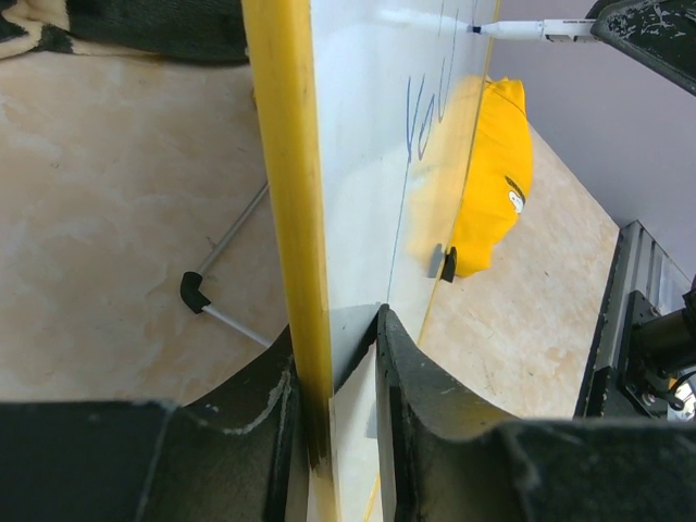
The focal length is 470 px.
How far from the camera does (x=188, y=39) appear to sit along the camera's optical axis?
1.116 feet

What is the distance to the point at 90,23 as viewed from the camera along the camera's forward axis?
30.0cm

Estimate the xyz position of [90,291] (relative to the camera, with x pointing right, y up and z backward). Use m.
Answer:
(-0.136, -0.016, -0.246)

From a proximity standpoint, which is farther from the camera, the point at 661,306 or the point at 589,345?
the point at 661,306

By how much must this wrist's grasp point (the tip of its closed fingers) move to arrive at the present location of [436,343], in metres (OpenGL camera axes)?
(0.072, -0.046, -0.225)

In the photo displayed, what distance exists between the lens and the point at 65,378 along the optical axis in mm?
220

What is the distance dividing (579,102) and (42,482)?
34.04 inches

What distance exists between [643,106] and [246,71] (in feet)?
2.035

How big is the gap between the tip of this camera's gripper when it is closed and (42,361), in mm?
161

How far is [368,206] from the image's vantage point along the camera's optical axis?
104 mm

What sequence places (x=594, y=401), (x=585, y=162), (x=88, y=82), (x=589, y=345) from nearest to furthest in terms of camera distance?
(x=88, y=82) → (x=594, y=401) → (x=589, y=345) → (x=585, y=162)

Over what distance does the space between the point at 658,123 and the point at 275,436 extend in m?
0.832

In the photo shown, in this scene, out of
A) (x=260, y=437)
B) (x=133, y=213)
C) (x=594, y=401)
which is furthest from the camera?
(x=594, y=401)

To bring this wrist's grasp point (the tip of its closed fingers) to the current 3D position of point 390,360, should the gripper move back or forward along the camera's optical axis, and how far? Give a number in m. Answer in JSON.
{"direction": "back", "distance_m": 0.045}

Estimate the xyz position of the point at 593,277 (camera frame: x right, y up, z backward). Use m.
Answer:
(0.313, -0.022, -0.600)

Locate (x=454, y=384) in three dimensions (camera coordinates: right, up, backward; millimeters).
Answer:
(20, -23, -89)

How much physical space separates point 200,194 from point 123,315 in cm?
10.3

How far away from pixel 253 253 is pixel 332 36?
0.261 metres

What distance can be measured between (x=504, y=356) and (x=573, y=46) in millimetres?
556

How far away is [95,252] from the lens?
0.257 meters

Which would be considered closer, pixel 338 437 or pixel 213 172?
pixel 338 437

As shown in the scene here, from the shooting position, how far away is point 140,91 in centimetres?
32.9

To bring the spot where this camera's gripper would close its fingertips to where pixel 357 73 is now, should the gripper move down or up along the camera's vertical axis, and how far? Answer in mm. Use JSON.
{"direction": "up", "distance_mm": 50}

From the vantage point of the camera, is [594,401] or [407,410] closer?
[407,410]

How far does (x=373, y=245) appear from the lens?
11.7 cm

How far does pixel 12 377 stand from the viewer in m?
0.208

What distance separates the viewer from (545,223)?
596 mm
